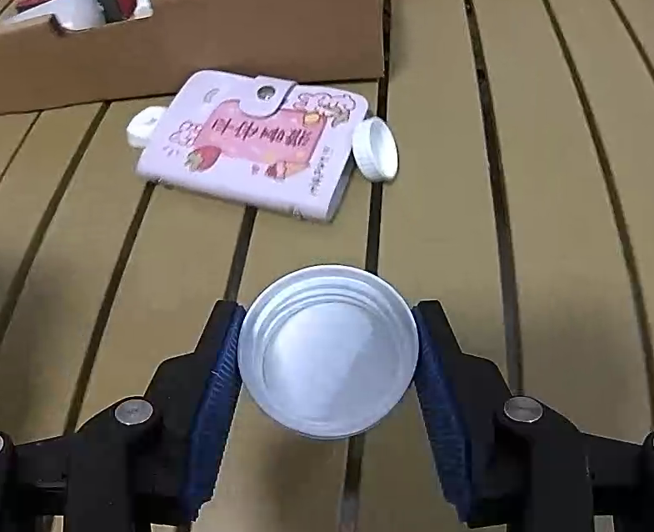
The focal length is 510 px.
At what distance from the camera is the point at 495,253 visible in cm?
21.3

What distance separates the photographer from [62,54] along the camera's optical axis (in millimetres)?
259

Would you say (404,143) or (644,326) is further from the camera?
(404,143)

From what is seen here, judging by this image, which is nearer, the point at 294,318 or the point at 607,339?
the point at 294,318

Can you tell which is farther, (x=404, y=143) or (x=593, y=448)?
(x=404, y=143)

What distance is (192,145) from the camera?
0.24 metres

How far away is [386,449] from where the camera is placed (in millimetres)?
178

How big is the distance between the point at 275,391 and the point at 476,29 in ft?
0.93

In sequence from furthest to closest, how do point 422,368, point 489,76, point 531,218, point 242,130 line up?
point 489,76 > point 242,130 > point 531,218 > point 422,368

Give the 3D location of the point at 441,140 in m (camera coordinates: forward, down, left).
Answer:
(0.251, -0.063, -0.059)

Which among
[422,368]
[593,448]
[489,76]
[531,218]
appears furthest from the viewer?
[489,76]

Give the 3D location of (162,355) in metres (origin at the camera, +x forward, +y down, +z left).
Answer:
(0.207, 0.039, 0.069)

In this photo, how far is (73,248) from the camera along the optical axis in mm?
241

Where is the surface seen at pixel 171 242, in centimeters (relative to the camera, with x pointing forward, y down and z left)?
(23.6, -1.0, 7.4)

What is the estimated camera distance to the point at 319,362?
0.360ft

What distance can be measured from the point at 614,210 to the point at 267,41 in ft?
0.65

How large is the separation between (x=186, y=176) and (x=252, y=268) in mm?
57

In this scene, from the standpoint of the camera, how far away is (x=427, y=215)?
229 mm

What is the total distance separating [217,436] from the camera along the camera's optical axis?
86mm

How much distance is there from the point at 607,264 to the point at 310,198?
136 millimetres

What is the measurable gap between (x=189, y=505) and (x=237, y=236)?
17.3cm

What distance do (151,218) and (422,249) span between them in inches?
5.20

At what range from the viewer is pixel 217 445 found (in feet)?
0.28
